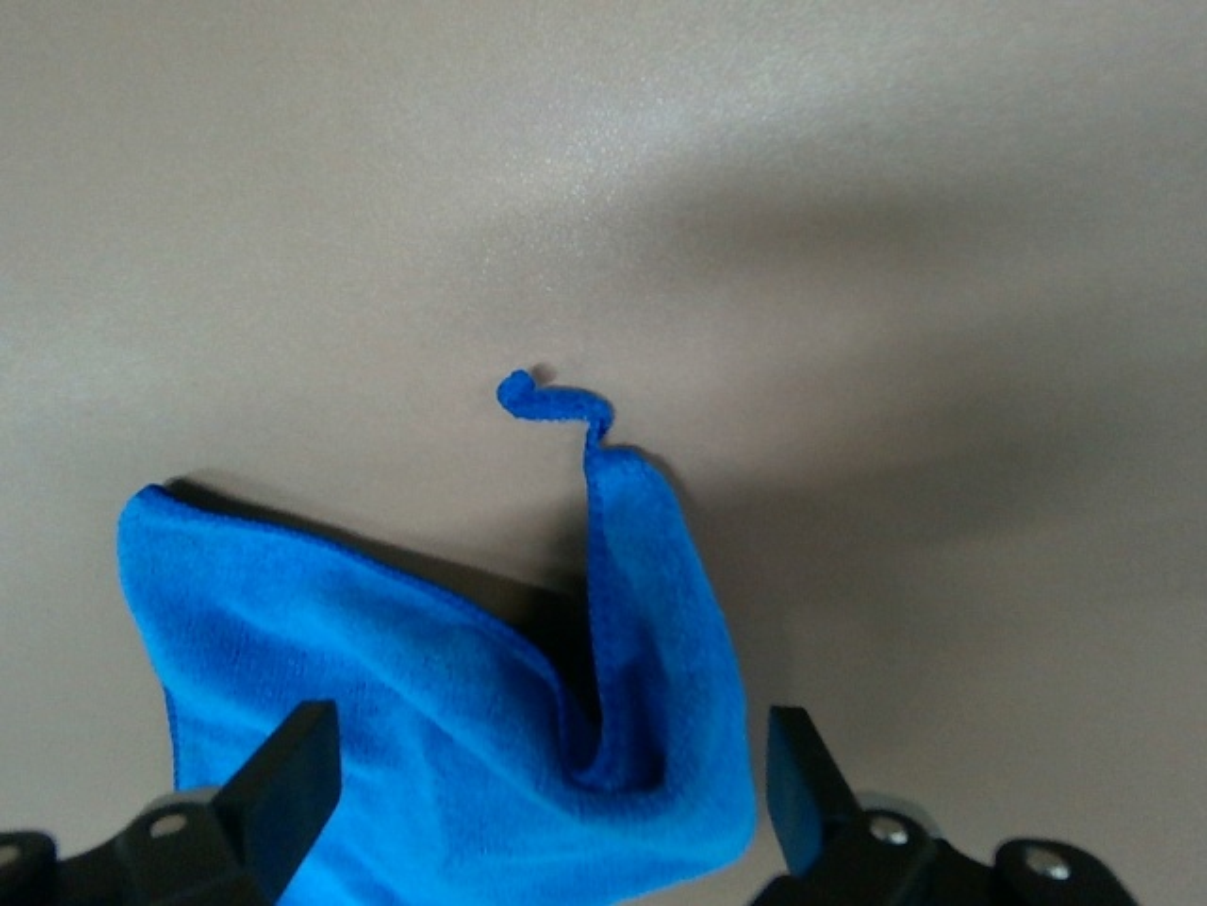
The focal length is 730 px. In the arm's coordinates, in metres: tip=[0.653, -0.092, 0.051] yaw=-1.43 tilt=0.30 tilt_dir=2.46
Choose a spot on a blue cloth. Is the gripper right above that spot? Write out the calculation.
Blue cloth: at (487, 793)
Spot straight below the gripper: (589, 653)
Error right in the picture ≈ -0.035 m
Error up in the picture ≈ -0.059 m
Picture right, in the arm's axes = (cos(yaw), sin(yaw)) = (cos(-1.43), sin(-1.43)) = (0.140, -0.990)
Picture up, in the arm's axes = (-sin(yaw), cos(yaw)) = (0.990, 0.140)
Move = error right × picture right + error up × picture up = -0.035 × (0.140, -0.990) + (-0.059) × (0.990, 0.140) = (-0.063, 0.026) m
Target = tip + move = (0.653, -0.092) + (-0.063, 0.026) = (0.590, -0.066) m
Length of the move = √((-0.063)² + 0.026²) = 0.068 m
Lined up (within 0.02 m)? 0.068 ≥ 0.02, so no
